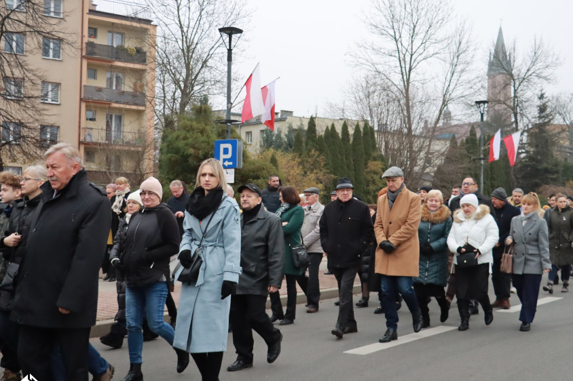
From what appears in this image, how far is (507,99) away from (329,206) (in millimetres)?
47445

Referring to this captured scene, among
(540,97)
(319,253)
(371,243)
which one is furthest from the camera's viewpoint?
(540,97)

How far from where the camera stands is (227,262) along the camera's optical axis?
5.38 metres

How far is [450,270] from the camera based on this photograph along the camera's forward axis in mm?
11317

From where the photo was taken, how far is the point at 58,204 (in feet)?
14.0

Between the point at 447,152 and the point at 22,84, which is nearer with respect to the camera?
the point at 22,84

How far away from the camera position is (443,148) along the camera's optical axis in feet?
153

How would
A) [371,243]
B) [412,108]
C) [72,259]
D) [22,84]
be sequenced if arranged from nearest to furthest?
[72,259], [371,243], [22,84], [412,108]

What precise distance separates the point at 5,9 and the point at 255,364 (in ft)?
75.8

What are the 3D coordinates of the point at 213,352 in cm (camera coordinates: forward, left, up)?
(534, 57, -127)

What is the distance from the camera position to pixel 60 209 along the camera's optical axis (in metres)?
4.22

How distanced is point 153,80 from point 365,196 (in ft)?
45.8

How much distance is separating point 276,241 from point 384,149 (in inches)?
1396

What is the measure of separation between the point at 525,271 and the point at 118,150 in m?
27.2

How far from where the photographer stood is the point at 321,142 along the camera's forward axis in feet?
130

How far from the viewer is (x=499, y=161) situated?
59574 millimetres

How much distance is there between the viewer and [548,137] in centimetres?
5728

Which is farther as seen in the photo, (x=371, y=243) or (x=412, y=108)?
(x=412, y=108)

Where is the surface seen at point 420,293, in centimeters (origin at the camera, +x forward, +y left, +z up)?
(934, -181, -140)

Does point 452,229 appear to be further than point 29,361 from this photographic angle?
Yes

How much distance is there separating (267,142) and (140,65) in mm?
10645

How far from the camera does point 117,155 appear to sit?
32.7 meters

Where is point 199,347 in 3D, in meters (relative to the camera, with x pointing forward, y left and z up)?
(5.25, 0.66, -1.20)
